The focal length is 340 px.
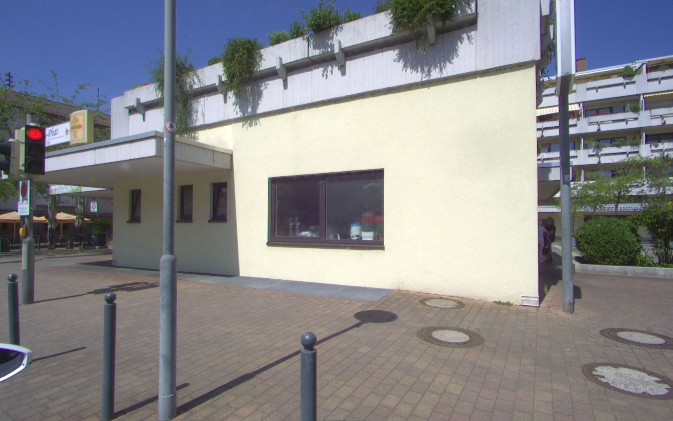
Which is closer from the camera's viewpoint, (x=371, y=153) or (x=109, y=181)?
(x=371, y=153)

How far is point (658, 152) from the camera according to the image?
91.3ft

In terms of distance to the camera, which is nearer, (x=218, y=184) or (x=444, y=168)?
(x=444, y=168)

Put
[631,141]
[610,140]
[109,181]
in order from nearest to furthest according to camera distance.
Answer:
[109,181], [631,141], [610,140]

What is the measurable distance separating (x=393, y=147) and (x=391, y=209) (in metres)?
1.18

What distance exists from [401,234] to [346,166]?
179cm

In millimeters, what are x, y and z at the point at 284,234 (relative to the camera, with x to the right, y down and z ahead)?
(-1333, 423, 8664)

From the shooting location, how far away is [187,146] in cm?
764

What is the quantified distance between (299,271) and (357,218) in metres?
1.80

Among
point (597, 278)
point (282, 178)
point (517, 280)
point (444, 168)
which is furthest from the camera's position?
point (597, 278)

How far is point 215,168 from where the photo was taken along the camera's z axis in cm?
887

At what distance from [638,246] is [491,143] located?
7.32 metres

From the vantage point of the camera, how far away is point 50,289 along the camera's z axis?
7.09 meters

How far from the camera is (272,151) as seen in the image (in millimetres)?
8251

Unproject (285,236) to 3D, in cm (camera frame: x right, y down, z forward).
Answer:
(-126, 46, 847)

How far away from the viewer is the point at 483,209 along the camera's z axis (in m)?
6.03

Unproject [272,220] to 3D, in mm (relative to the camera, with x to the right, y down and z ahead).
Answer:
(-1547, 90, 8269)

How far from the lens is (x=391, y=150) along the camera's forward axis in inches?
268

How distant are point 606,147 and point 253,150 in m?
32.9

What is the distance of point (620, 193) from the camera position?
14.4 m

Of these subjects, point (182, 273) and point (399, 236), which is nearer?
point (399, 236)

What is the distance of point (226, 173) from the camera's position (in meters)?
8.95

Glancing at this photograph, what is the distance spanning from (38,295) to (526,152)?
363 inches
